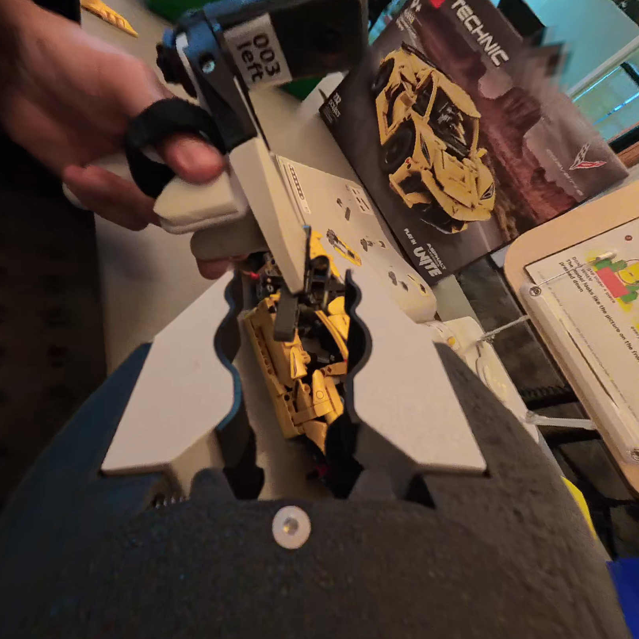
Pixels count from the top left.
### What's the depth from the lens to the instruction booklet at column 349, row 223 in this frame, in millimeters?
460 mm

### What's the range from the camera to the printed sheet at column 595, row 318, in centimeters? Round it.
39 cm

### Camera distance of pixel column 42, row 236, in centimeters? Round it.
17 cm

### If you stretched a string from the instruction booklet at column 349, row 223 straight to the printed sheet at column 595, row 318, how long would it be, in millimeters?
314 mm

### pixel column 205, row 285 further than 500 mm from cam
nope

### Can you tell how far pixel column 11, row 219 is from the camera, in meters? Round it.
0.16 m

